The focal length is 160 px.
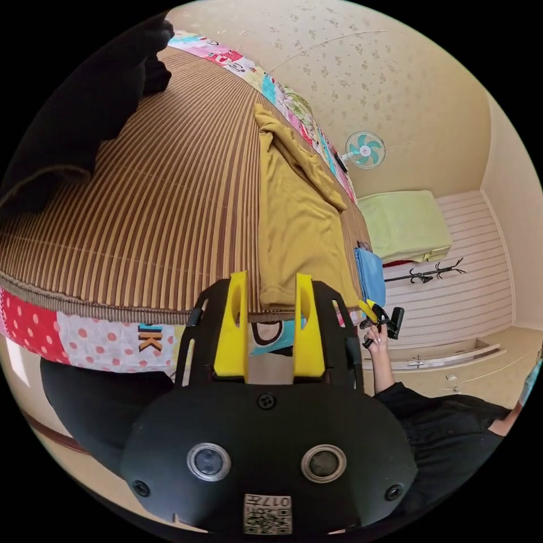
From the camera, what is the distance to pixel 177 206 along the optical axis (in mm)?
185

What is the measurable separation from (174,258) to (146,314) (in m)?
0.074

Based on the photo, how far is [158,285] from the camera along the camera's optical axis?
153mm

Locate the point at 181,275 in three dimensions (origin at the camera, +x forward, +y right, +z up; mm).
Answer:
(177, -112, 2)

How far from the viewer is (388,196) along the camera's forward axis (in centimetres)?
206.0

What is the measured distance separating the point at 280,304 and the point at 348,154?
6.387 feet

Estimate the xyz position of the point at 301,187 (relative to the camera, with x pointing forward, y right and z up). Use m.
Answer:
(0.482, 0.092, 0.299)

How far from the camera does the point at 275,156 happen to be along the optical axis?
1.391 ft

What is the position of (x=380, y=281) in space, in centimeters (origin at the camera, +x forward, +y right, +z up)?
(97.9, 75.3, -3.3)

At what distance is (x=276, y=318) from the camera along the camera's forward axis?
0.946 feet

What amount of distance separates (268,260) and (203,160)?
0.730 feet

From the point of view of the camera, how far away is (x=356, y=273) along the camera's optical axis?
0.831 metres

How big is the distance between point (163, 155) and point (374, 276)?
1.155 metres

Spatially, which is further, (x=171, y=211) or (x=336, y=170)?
(x=336, y=170)

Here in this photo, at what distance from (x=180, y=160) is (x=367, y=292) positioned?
101.5 centimetres

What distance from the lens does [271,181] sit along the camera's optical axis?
35.8 cm

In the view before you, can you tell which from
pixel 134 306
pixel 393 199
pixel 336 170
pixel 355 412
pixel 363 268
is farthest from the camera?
pixel 393 199

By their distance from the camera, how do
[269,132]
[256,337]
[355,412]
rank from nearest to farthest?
[355,412] → [256,337] → [269,132]

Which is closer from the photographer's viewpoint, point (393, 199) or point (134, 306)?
point (134, 306)

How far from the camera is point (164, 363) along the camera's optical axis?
161 mm

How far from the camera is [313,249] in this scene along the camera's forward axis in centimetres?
43.6

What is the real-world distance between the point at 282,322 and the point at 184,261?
0.680 ft

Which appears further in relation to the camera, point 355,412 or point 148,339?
point 148,339
